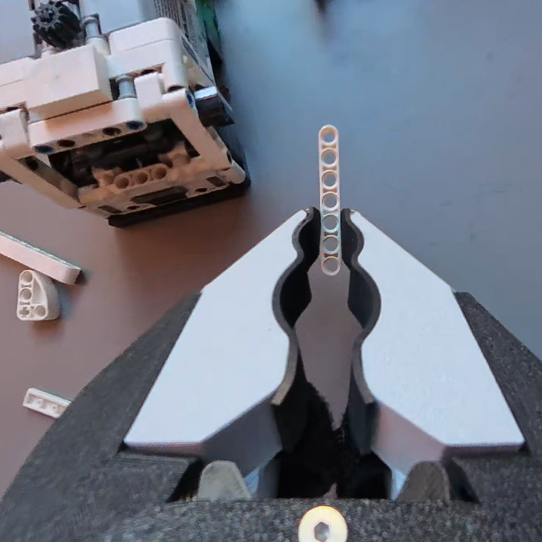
Q: Distance of the truck chassis seen at 103,72 from the lens?
A: The truck chassis seen at 103,72 is at a depth of 13.3 cm.
Q: What is the distance between the camera and the table seen at 496,103?
A: The table seen at 496,103 is at a depth of 16.1 cm.
Q: How far away does the holed beam seen at 328,190 sit from the point where this was shot?
A: Seen from the camera, the holed beam seen at 328,190 lies at a depth of 14.6 cm.
Q: I wonder if the surface at 293,289 is further away from the camera than the surface at 329,322. (yes/no)
A: no
Q: How far is the holed beam seen at 328,190 to the truck chassis seen at 103,72?
A: The real-world distance between the holed beam seen at 328,190 and the truck chassis seen at 103,72 is approximately 8.2 cm.
Q: If I'm looking through this camera, how far away is the surface at 211,21?
A: The surface at 211,21 sits 19.1 cm from the camera.
Q: For the surface at 155,263 and the surface at 269,250, which is farther from the camera?
A: Of the pair the surface at 155,263 and the surface at 269,250, the one farther out is the surface at 155,263.
